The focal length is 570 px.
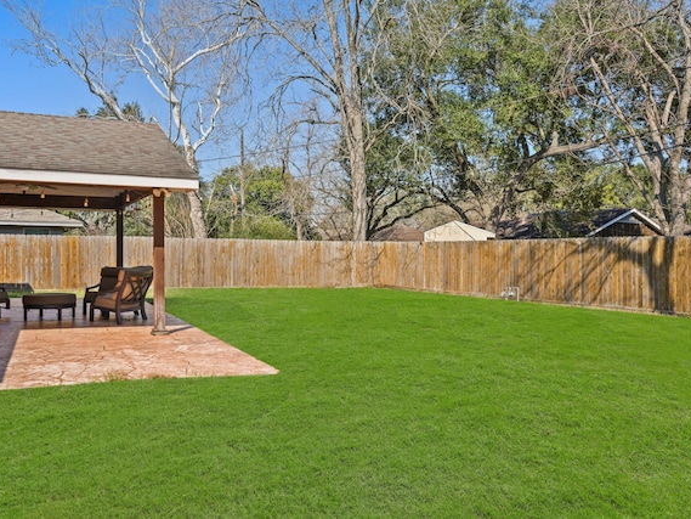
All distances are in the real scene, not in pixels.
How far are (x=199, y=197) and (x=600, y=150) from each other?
53.7ft

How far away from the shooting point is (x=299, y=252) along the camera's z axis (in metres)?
19.4

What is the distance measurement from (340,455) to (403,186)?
21.3 m

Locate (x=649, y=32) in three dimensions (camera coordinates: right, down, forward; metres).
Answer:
(8.42, -6.30, 15.70)

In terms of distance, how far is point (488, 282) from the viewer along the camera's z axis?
16.1m

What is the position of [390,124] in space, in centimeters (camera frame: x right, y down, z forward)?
(175, -524, 2203)

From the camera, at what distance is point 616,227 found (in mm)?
23941

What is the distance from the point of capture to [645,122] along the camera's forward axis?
2007cm

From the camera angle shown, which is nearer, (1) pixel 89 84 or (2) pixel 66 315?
(2) pixel 66 315

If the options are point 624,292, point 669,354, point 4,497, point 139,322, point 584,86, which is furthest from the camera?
point 584,86

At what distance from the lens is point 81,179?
7144 mm

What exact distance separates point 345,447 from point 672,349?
5927mm

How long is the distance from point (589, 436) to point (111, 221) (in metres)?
28.8

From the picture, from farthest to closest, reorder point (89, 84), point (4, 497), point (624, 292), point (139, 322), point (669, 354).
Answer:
point (89, 84), point (624, 292), point (139, 322), point (669, 354), point (4, 497)

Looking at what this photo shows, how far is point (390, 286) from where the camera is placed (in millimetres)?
19842

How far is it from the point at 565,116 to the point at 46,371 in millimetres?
19750

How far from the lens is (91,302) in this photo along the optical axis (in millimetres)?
9841

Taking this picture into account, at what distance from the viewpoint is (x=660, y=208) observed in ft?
59.3

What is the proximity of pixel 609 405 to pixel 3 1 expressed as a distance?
84.4ft

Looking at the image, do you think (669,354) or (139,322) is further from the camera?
(139,322)

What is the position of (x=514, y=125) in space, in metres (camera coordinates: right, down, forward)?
(6.35, -5.02, 21.29)

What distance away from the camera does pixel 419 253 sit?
1859 centimetres
